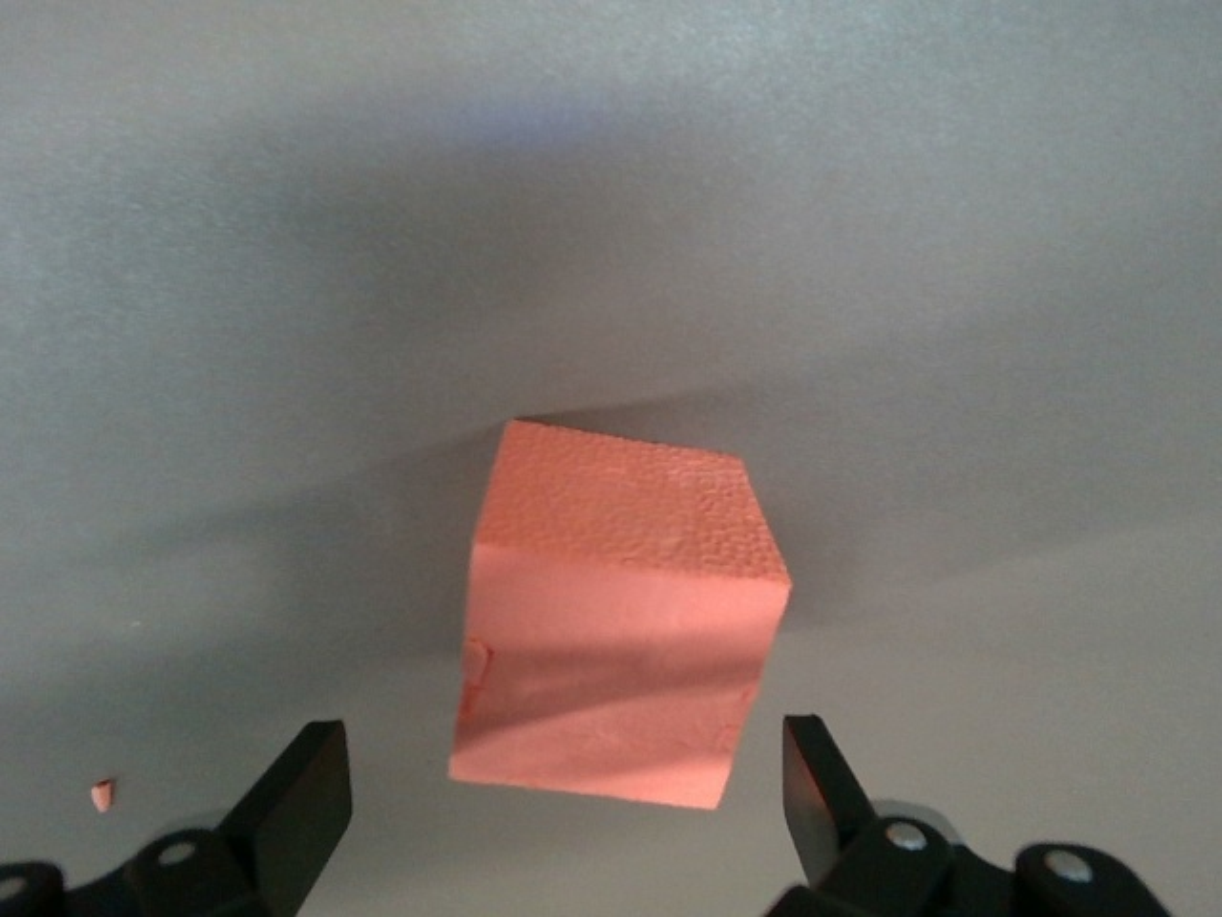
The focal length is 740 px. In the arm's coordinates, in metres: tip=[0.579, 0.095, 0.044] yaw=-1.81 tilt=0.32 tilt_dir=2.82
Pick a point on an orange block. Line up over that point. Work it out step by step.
Orange block: pixel (631, 583)
Going straight down, the gripper lands at: (567, 730)
Error right in the image ≈ 0.014 m
Error up in the image ≈ 0.043 m
Image right, in the arm's axes = (cos(yaw), sin(yaw)) = (cos(-1.81), sin(-1.81)) = (-0.237, -0.972)
Image up, in the arm's axes = (-sin(yaw), cos(yaw)) = (0.972, -0.237)
Move = error right × image right + error up × image up = 0.014 × (-0.237, -0.972) + 0.043 × (0.972, -0.237) = (0.038, -0.024) m
Goal = tip + move = (0.579, 0.095) + (0.038, -0.024) = (0.617, 0.071) m
Length of the move = √(0.038² + (-0.024)²) = 0.045 m
Lined up already (within 0.02 m)? 0.045 ≥ 0.02, so no
